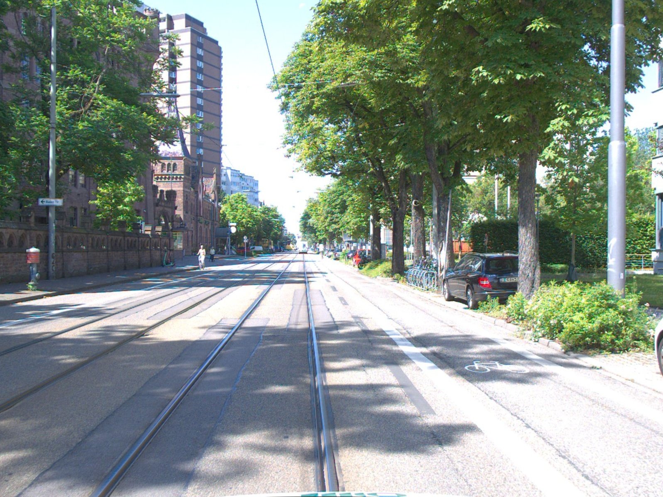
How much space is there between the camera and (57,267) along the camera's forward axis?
1154 inches

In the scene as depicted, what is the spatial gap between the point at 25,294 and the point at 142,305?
19.2 feet

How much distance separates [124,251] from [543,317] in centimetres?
3274

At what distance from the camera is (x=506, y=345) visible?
35.1 feet

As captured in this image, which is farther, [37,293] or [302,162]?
[302,162]

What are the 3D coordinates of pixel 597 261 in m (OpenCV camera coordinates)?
(15.08, 0.67, 38.24)

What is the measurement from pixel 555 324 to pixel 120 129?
2815 cm

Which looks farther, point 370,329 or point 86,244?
point 86,244

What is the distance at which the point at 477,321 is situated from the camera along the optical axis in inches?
558

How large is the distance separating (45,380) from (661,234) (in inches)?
1245

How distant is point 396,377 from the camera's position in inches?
312

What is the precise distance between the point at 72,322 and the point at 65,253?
18.0 metres

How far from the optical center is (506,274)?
1731 cm

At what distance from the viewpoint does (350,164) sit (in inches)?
1510

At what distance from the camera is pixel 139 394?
273 inches

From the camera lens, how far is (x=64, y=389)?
7076 mm

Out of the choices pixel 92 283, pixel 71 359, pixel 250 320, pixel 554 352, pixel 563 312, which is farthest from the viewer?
pixel 92 283

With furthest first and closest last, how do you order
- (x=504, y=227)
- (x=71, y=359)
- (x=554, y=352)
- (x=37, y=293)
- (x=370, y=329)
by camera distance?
(x=504, y=227) → (x=37, y=293) → (x=370, y=329) → (x=554, y=352) → (x=71, y=359)

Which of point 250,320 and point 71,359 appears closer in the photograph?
point 71,359

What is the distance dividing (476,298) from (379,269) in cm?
2002

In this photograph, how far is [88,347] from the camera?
10032mm

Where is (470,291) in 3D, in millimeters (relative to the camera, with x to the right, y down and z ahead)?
(3769, 1110, 18208)

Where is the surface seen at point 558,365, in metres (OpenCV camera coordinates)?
(3.03, 1.49, 9.00)
